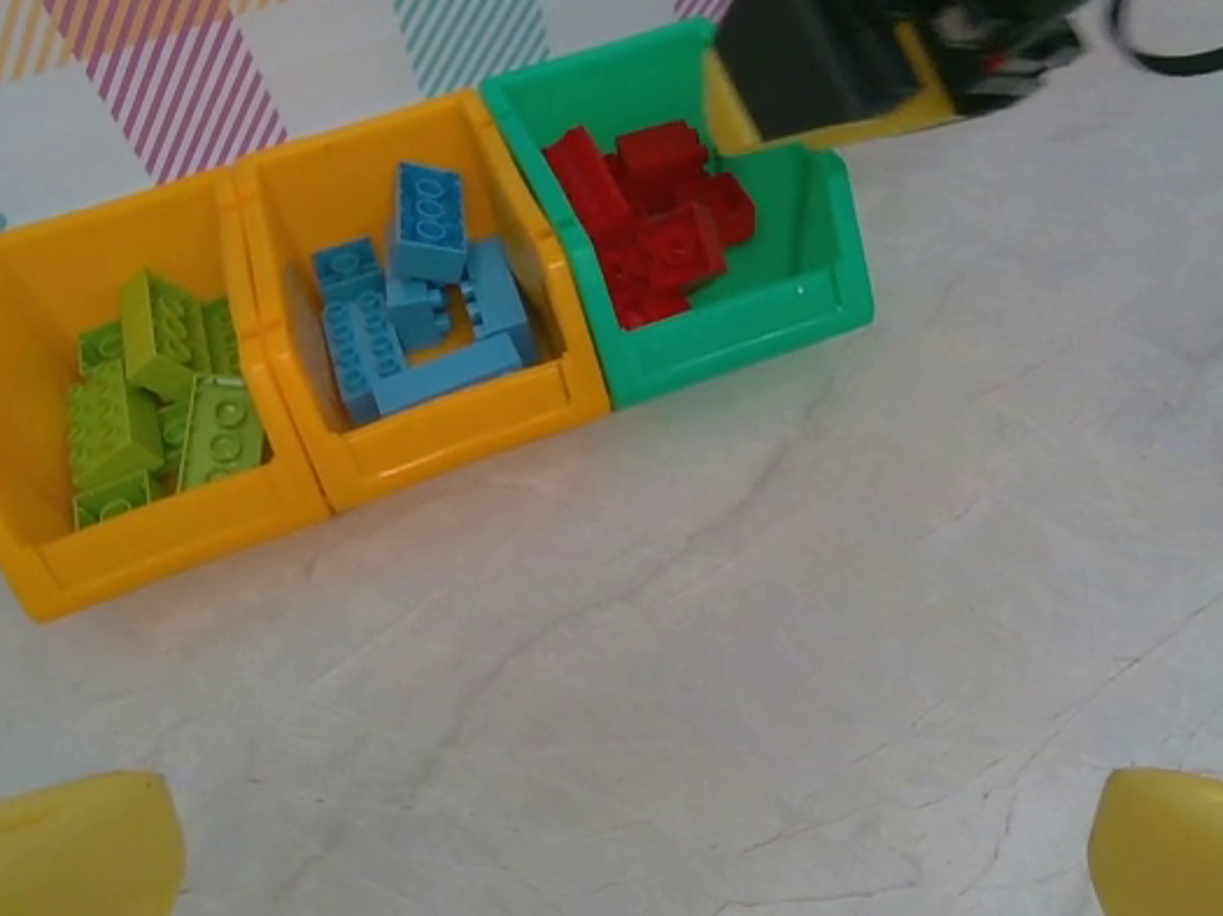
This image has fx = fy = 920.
Does the lime green brick @ 166,348 appear to the left or to the right of the light blue lego @ 425,236 in the frame? Answer: Left
The light blue lego @ 425,236 wider than 6 cm? Answer: Nope
Compared with 2 cm, is the lime green brick @ 166,348 narrower? Answer: Nope
